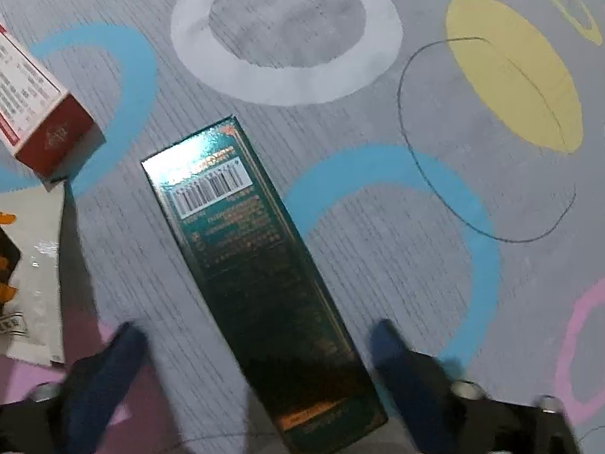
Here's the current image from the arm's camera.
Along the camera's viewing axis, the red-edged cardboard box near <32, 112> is 0.09 metres out.
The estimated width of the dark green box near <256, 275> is 0.03 metres.
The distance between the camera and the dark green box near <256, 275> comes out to 0.10 metres.
